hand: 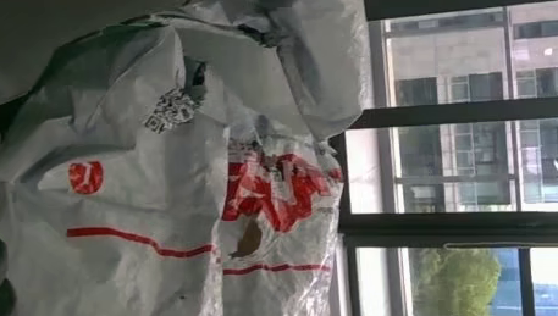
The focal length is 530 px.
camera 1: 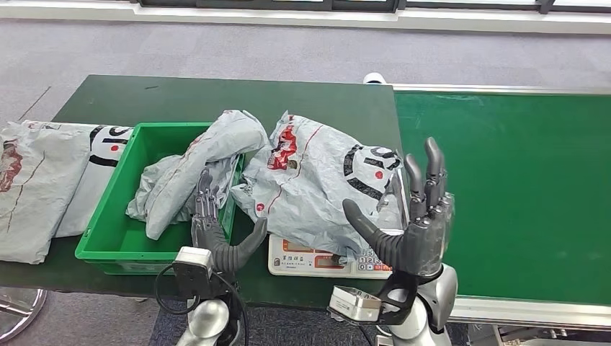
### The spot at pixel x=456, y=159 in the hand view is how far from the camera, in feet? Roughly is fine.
9 ft

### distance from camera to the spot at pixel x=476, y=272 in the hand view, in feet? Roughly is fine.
10 ft

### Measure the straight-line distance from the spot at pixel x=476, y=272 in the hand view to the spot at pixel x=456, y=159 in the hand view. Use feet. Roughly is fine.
2 ft

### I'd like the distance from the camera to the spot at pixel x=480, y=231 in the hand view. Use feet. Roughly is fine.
9 ft

